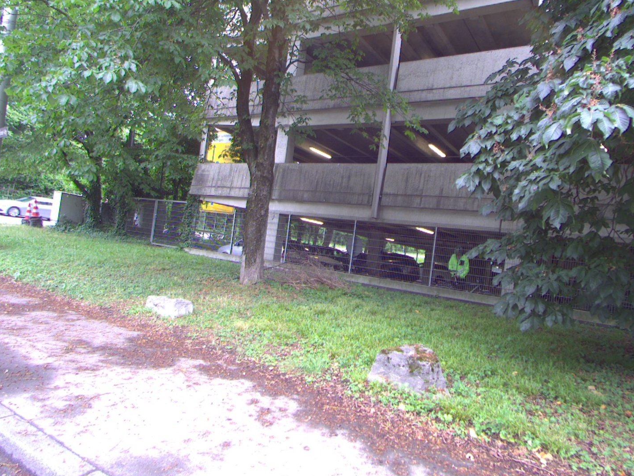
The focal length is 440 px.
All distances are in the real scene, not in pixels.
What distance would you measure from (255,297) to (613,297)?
5584mm

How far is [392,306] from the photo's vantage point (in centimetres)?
792

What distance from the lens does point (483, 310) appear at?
9392 mm

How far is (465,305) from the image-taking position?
947 cm

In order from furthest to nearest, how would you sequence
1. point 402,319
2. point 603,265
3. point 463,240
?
point 463,240 → point 402,319 → point 603,265

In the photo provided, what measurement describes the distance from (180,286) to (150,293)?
89 cm

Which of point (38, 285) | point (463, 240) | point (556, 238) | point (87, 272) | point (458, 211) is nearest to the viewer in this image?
point (556, 238)

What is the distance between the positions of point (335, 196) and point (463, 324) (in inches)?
279

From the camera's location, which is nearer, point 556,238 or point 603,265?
point 603,265

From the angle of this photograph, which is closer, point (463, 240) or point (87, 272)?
point (87, 272)

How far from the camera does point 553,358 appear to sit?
17.6 ft

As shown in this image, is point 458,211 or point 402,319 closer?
point 402,319

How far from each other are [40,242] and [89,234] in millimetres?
5330

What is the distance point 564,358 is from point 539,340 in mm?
971

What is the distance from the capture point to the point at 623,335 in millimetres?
8052

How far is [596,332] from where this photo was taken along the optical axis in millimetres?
7884

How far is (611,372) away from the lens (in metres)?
4.97

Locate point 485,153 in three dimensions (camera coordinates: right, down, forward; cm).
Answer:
(168, -81, 429)

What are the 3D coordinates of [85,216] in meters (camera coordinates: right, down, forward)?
(-10.31, -0.90, 20.34)

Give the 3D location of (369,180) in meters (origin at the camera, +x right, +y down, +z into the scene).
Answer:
(1.55, -1.60, 12.80)

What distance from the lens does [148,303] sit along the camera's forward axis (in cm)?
724

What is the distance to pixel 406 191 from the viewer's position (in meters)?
12.0

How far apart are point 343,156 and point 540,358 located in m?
14.9
